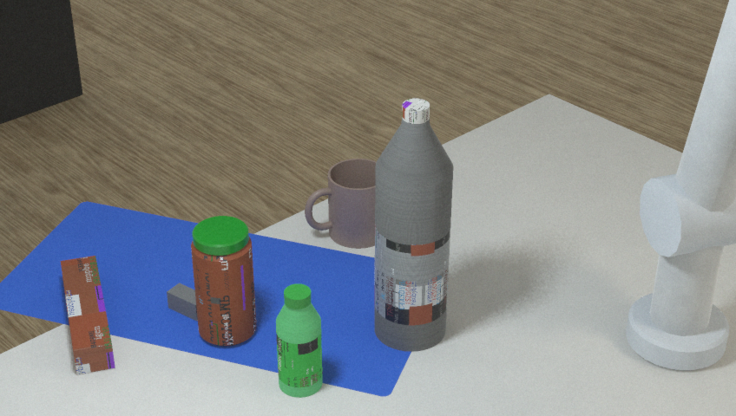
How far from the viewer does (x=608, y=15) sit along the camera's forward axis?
167.07 inches

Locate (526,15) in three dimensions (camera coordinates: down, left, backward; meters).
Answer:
(-0.669, -0.549, -4.242)

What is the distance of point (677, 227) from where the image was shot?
134.0 cm

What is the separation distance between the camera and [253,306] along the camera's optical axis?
57.81 inches

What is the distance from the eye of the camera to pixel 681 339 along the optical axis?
1435 millimetres

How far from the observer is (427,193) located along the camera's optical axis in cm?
135.1

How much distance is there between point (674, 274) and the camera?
1.402 metres

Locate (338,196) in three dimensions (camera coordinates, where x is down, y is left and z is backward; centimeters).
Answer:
(-1.5, 3.8, -161.9)

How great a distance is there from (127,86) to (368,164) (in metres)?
2.257

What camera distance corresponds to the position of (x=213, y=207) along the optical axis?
3193mm

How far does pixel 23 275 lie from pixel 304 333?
1.500 ft

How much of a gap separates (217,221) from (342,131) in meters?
2.119

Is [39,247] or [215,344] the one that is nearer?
[215,344]

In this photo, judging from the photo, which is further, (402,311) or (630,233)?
(630,233)

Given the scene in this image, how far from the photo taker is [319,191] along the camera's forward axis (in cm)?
162.3

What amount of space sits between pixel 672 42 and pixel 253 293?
9.540 ft
